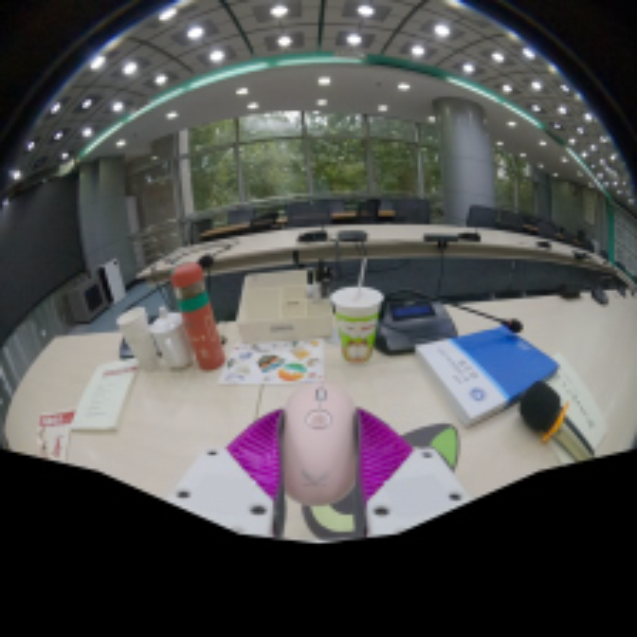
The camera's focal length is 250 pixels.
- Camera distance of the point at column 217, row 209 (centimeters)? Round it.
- Somewhere near 449 cm.
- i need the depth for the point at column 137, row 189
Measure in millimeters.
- Estimated at 3718 mm.
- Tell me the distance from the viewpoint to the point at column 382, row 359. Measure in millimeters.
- About 486 mm from the camera.
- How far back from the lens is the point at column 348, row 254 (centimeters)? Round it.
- 155 cm.
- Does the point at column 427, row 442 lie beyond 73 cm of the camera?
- nope
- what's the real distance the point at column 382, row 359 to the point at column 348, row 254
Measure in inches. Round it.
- approx 46 in
